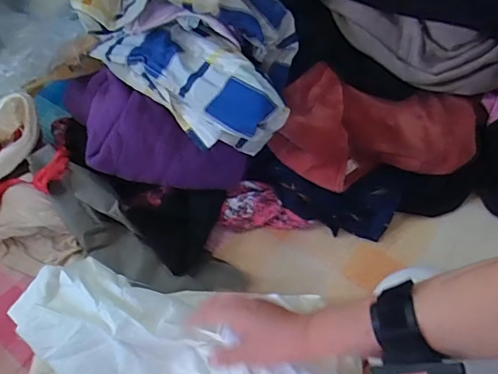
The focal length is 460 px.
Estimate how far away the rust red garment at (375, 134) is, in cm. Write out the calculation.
Endpoints: (286, 105), (476, 150)
Actual size ≈ 29.2 cm
Size in pixels = √((476 − 286)² + (150 − 105)²) = 195 px
Depth = focal length × actual size ÷ size in pixels = 460 × 29.2 ÷ 195 = 68.9 cm
